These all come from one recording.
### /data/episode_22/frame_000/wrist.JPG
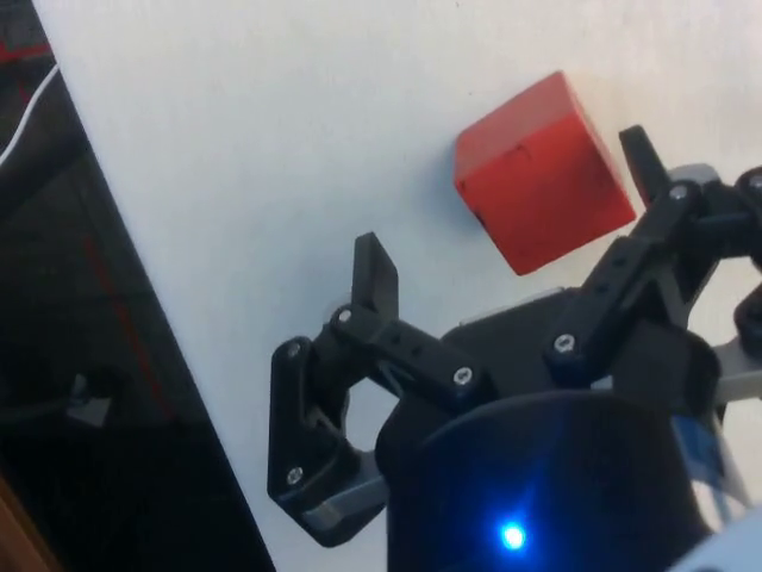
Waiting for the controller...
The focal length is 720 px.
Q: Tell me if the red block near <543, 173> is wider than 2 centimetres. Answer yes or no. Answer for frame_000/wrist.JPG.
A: Yes.
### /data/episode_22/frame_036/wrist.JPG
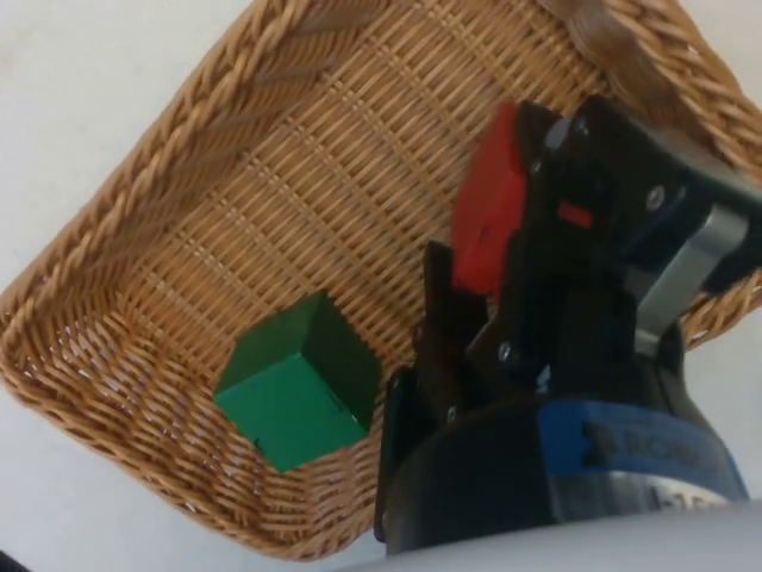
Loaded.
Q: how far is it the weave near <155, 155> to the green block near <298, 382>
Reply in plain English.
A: My estimate is 10.4 centimetres.
